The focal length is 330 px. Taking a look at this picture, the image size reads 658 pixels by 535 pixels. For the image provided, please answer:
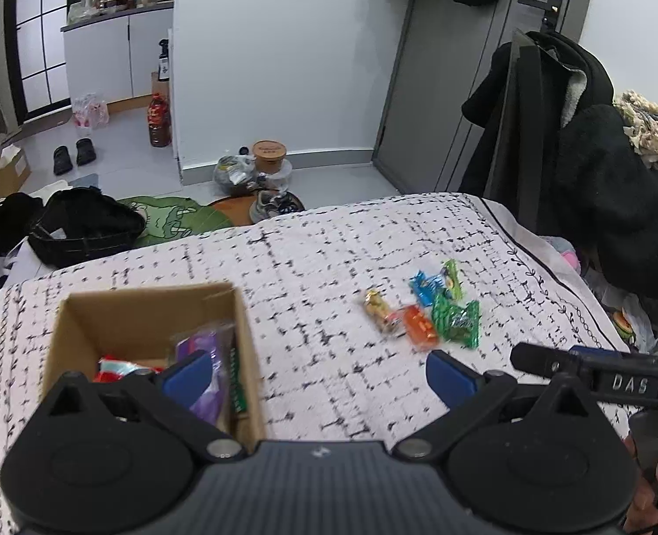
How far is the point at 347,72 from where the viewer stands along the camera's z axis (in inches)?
48.11

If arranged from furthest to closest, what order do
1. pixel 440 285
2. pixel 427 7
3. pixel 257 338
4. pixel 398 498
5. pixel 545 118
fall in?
pixel 427 7
pixel 545 118
pixel 440 285
pixel 257 338
pixel 398 498

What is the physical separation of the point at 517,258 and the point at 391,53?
3.985 ft

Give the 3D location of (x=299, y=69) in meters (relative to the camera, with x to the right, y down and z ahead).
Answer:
(-0.112, -0.805, 1.147)

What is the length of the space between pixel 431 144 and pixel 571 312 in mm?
1025

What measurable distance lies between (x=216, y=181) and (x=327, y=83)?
2.044ft

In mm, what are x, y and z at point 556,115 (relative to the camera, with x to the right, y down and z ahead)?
(414, -277, 436)

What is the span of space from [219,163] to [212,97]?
11.06 inches

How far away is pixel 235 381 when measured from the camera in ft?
0.797

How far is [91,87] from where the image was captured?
5.098 ft

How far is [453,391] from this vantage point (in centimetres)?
10.6

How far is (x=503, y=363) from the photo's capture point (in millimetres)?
328

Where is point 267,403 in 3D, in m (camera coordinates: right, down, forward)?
(-0.056, 0.125, 0.277)

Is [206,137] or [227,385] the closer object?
[227,385]

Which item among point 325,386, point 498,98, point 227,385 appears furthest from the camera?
point 498,98

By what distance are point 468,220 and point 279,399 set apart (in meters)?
0.396

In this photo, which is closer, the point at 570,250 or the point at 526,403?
the point at 526,403

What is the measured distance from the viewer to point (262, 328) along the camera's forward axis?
33.2 cm

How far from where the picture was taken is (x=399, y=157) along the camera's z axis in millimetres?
1426

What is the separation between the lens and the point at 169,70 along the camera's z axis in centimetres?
102.6

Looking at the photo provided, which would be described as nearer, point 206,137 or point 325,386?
point 325,386

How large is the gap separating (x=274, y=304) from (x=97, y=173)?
148.8 centimetres

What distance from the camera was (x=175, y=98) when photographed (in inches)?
41.10
